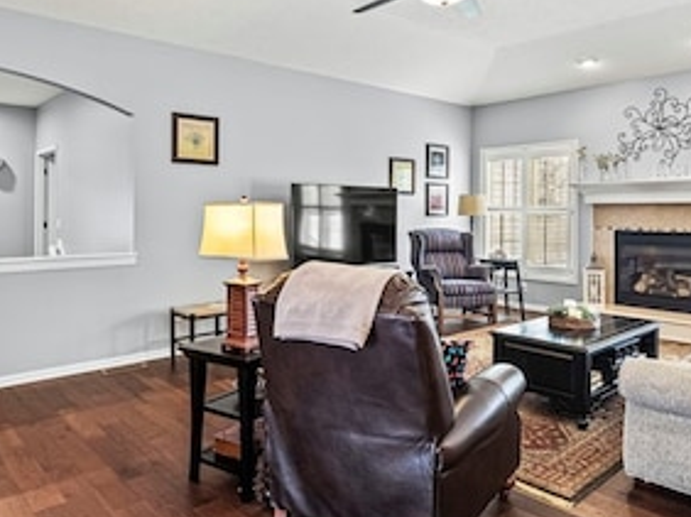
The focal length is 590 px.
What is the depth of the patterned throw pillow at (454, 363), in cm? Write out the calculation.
Opposite edges: (459, 339), (456, 394)
True size ≈ 23.8 cm
Size in pixels = √((459 - 456)² + (394 - 339)²) = 55 px
Distance = focal length × true size / size in pixels = 590 × 23.8 / 55 = 255.3 cm
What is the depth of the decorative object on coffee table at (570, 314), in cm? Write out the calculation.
Opposite edges: (547, 314), (599, 318)
True size ≈ 34.7 cm
Size in pixels = √((599 - 547)² + (318 - 314)²) = 52 px
Distance = focal length × true size / size in pixels = 590 × 34.7 / 52 = 393.7 cm
